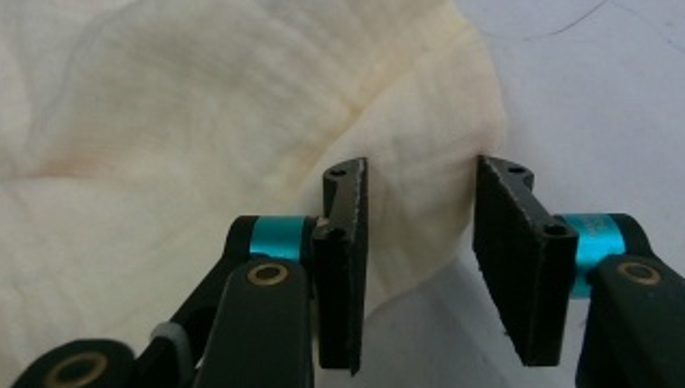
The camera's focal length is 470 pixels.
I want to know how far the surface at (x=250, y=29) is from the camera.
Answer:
The surface at (x=250, y=29) is at a depth of 0.129 meters.
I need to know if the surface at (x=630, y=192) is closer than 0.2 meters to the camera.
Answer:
Yep
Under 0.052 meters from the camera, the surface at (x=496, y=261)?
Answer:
Nope
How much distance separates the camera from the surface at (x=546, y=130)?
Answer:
By my estimate, the surface at (x=546, y=130) is 0.120 meters from the camera.
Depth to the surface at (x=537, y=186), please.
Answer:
The surface at (x=537, y=186) appears at a camera distance of 0.116 meters.
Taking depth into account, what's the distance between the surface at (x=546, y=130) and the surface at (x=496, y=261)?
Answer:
A straight line from the surface at (x=546, y=130) to the surface at (x=496, y=261) would be 0.053 meters long.
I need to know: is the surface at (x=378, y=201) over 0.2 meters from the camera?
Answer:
Nope
